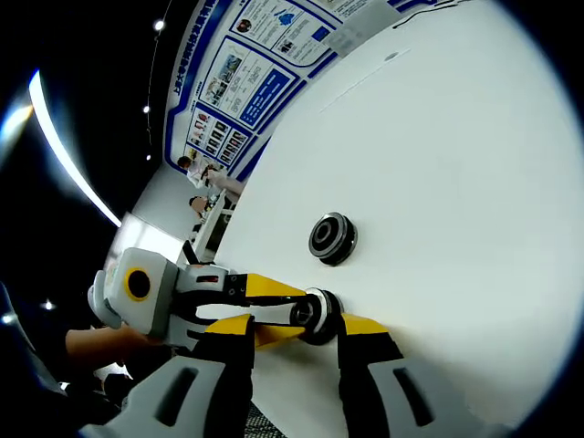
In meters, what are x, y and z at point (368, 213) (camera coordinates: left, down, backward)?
(-0.061, -0.011, -0.157)

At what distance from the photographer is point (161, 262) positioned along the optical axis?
0.14 m

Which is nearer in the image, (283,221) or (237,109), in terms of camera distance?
(283,221)

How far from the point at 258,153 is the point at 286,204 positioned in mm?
2989

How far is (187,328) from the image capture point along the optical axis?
0.430ft

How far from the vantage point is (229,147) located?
9.705 feet

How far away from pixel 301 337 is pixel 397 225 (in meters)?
0.11

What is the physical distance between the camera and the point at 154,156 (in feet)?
10.88

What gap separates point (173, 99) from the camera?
207.9 centimetres

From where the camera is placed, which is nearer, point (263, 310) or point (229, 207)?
point (263, 310)

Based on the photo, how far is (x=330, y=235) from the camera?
0.15m

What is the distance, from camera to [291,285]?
0.648 feet

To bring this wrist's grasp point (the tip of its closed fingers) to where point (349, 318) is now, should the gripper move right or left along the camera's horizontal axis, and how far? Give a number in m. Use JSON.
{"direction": "right", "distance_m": 0.027}

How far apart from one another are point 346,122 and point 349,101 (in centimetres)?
8.5

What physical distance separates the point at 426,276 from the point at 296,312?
9.7 centimetres

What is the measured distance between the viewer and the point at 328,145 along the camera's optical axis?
0.29 metres

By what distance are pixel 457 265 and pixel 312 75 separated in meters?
2.32

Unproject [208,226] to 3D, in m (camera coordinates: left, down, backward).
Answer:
(0.871, 0.001, -1.792)

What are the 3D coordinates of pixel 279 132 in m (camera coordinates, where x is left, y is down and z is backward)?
(0.070, -0.402, -0.758)

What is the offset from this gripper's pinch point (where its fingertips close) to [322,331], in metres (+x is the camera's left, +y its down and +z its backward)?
(-0.014, 0.011, 0.006)

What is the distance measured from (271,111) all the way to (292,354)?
8.751 feet

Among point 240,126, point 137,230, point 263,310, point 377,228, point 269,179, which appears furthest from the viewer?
point 137,230

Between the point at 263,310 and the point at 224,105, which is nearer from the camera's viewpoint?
the point at 263,310

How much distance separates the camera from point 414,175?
12.8 centimetres

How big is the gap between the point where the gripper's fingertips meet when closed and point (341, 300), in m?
0.03

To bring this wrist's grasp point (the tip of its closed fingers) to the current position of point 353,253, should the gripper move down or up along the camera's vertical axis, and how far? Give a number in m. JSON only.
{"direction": "up", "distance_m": 0.040}

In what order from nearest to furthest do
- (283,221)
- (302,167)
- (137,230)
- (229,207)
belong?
(283,221) → (302,167) → (229,207) → (137,230)
